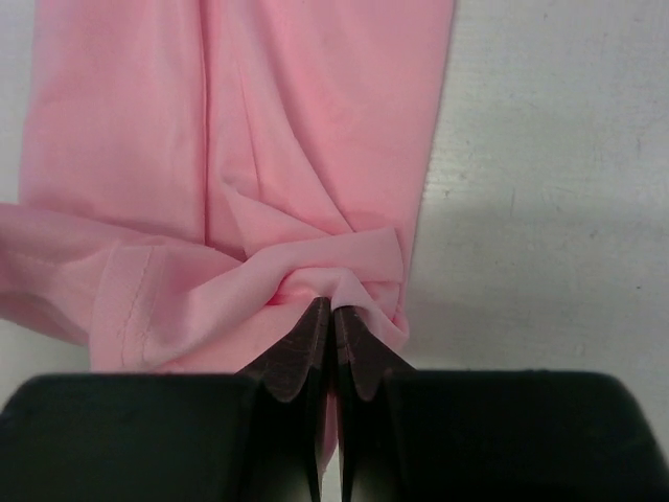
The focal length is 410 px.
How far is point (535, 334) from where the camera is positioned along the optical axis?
0.604ft

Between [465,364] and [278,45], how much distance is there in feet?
0.564

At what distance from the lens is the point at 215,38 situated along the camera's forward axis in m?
0.196

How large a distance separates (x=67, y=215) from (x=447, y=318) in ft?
0.655

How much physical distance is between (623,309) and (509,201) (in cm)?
6.7

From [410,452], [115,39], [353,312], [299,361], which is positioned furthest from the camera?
[115,39]

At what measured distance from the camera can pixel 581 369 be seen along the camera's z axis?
181mm

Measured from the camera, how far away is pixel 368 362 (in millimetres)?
86

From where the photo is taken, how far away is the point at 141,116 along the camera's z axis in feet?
0.669

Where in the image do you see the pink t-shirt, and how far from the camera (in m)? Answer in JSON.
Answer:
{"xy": [303, 136], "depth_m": 0.192}

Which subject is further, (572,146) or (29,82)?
(29,82)

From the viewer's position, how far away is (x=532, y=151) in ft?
0.583

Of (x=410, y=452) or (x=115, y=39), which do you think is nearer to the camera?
(x=410, y=452)

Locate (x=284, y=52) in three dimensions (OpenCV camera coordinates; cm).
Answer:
(-2.2, -9.1, 18.9)

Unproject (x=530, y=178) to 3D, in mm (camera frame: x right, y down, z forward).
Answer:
(87, -31, 179)

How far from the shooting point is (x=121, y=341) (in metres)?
0.179

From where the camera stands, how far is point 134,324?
180 millimetres

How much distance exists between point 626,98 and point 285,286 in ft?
0.538
